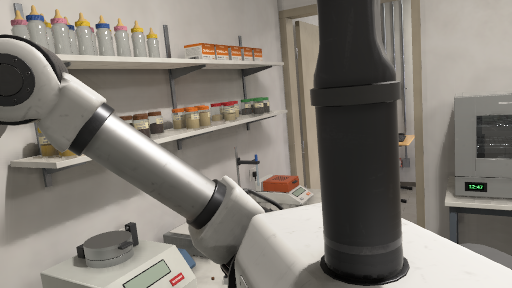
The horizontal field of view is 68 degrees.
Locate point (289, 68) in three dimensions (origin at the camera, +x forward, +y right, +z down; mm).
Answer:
(3100, 274, -617)

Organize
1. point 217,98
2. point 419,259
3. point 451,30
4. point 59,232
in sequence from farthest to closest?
point 451,30 > point 217,98 > point 59,232 > point 419,259

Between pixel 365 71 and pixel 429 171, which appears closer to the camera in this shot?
pixel 365 71

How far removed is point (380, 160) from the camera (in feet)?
0.867

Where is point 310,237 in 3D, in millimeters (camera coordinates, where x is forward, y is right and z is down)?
(367, 53, 90)

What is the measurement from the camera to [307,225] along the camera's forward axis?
1.307 ft

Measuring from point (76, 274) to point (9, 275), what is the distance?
27.0 cm

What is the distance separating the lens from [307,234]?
1.230 ft

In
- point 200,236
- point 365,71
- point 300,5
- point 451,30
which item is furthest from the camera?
point 300,5

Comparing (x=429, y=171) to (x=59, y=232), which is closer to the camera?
(x=59, y=232)

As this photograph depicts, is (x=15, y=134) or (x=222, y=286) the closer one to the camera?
(x=15, y=134)

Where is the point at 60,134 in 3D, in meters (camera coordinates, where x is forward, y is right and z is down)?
(0.424, -0.218, -0.011)

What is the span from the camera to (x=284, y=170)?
3.166 metres

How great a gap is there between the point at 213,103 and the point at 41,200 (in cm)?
114.8

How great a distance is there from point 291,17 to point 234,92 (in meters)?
0.985

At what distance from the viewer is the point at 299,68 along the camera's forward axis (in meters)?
3.234

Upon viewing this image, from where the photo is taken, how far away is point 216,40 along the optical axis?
2.316 m

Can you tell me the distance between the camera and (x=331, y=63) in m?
0.261

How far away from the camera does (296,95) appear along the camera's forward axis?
3.224 metres

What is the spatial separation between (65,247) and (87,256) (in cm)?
27.6

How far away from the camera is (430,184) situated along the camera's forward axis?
273.7 cm

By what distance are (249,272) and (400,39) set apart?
5410 mm

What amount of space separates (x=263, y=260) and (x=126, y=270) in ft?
3.166
